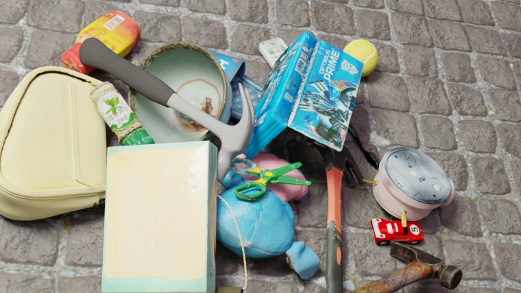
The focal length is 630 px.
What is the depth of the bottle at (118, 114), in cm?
88.8
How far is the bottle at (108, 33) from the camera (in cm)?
99.6
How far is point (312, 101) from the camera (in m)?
0.90
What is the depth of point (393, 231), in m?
0.97
